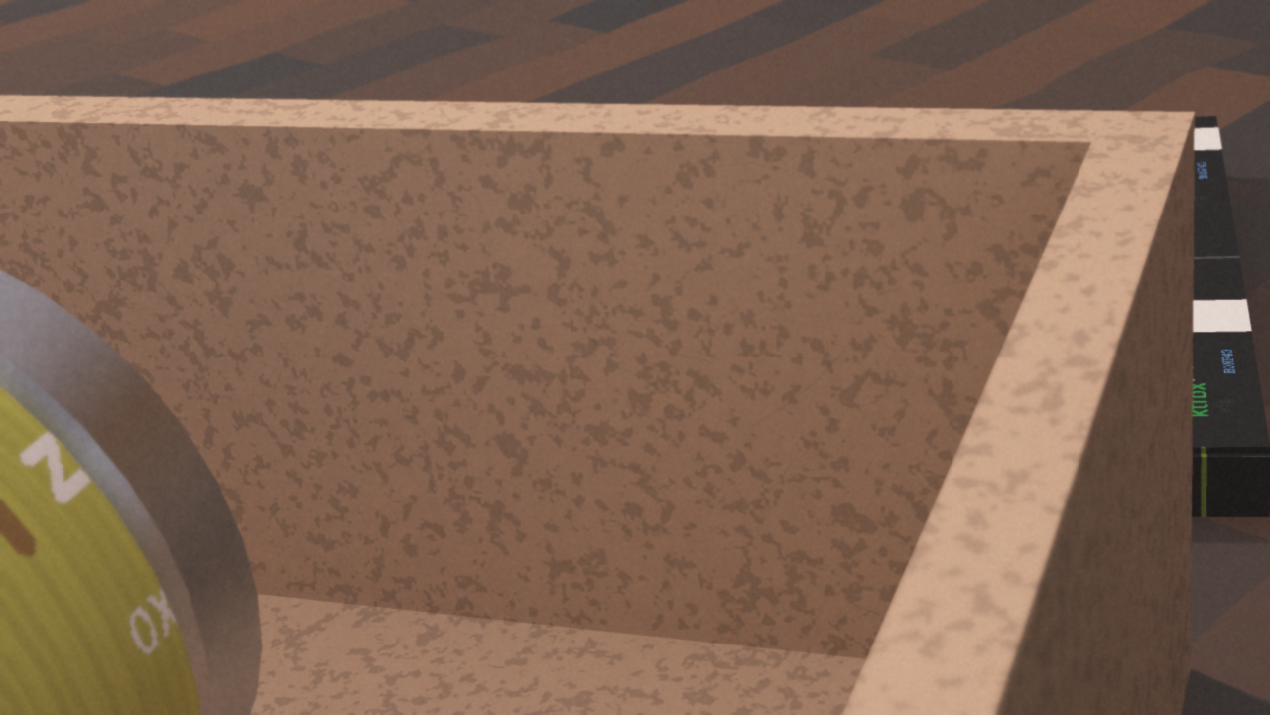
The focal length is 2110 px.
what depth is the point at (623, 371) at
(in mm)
267 mm.
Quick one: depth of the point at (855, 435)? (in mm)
259 mm.
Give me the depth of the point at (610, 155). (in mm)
254 mm.
